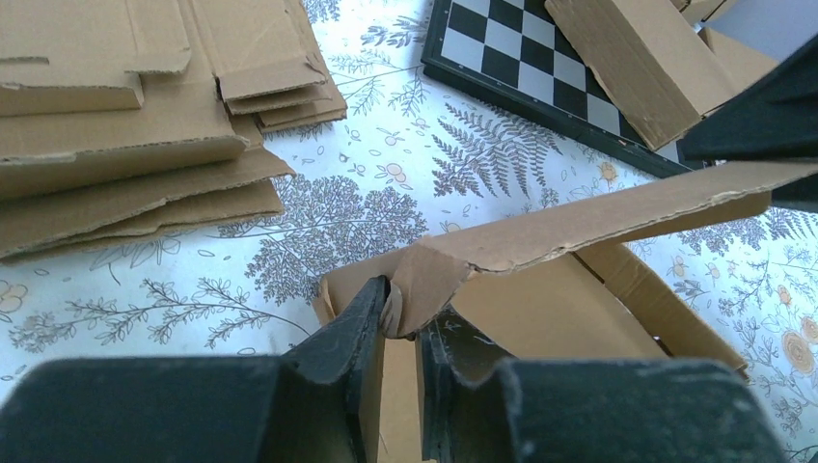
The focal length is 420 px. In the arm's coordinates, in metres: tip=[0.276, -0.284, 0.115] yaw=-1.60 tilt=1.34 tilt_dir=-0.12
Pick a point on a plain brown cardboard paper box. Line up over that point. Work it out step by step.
Plain brown cardboard paper box: at (509, 255)
Going straight down, the gripper lands at: (404, 288)
Error right in the picture ~ 0.007 m
Error up in the picture ~ -0.008 m (as if seen from straight overhead; perspective puts the point's pixel above the landing spot)
Picture right, in the arm's axes = (cos(yaw), sin(yaw)) = (cos(-1.60), sin(-1.60)) = (-0.029, -1.000)
Picture up, in the arm's axes = (-sin(yaw), cos(yaw)) = (1.000, -0.029)
Move = error right * picture right + error up * picture up = 0.007 * (-0.029, -1.000) + (-0.008) * (1.000, -0.029) = (-0.008, -0.007) m
Goal = tip + move = (0.276, -0.284) + (-0.008, -0.007) = (0.268, -0.291) m
Length of the move = sqrt((-0.008)**2 + (-0.007)**2) = 0.011 m
Lined up to begin with (within 0.02 m)? 0.011 < 0.02, so yes
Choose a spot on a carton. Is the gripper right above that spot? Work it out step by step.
Carton: at (660, 72)
Going straight down, the gripper lands at: (404, 288)
Error right in the picture ~ 0.239 m
Error up in the picture ~ 0.230 m
Picture right, in the arm's axes = (cos(yaw), sin(yaw)) = (cos(-1.60), sin(-1.60)) = (-0.029, -1.000)
Picture up, in the arm's axes = (-sin(yaw), cos(yaw)) = (1.000, -0.029)
Move = error right * picture right + error up * picture up = 0.239 * (-0.029, -1.000) + 0.230 * (1.000, -0.029) = (0.223, -0.246) m
Goal = tip + move = (0.276, -0.284) + (0.223, -0.246) = (0.499, -0.530) m
Length of the move = sqrt(0.223**2 + (-0.246)**2) = 0.332 m
Lined up (within 0.02 m)? 0.332 >= 0.02, so no
